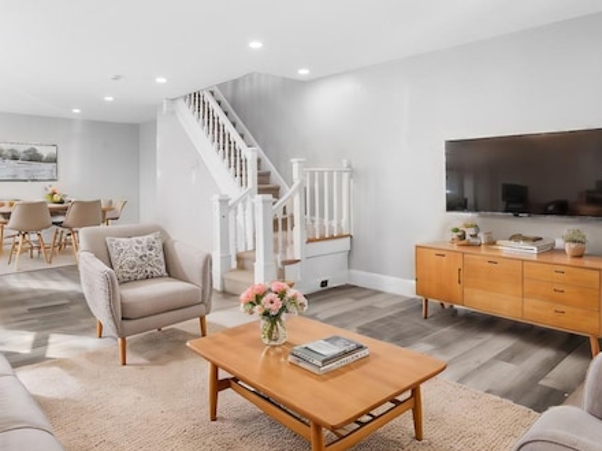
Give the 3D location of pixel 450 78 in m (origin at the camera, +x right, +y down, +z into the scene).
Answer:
(1.39, -1.37, 3.96)

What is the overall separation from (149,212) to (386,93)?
247 inches

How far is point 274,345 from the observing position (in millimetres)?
2235

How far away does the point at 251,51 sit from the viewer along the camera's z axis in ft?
12.6

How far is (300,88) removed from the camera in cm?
543

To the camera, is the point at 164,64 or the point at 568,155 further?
the point at 164,64

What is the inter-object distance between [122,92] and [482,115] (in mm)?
4445

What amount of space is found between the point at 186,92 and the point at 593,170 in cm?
456

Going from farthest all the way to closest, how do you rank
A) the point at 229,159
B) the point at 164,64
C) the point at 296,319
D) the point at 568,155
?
1. the point at 229,159
2. the point at 164,64
3. the point at 568,155
4. the point at 296,319

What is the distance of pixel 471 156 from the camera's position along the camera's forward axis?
3.77 m

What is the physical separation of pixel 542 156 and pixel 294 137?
3107mm

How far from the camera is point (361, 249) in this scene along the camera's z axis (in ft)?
15.9

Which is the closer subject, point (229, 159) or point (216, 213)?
point (216, 213)

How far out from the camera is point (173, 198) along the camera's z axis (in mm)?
6323

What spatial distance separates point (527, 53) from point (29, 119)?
790 centimetres

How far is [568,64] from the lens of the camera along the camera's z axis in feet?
10.8

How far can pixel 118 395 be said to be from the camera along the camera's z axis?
2485mm

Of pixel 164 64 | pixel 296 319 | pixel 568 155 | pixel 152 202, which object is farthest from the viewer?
pixel 152 202

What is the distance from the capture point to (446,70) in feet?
13.0

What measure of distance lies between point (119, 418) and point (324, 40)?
3111 mm

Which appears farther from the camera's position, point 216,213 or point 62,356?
point 216,213

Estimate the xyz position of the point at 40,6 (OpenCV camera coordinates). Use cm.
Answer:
(-174, -146, 276)

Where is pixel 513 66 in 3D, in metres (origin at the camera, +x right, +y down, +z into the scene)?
(1.78, -1.34, 3.57)
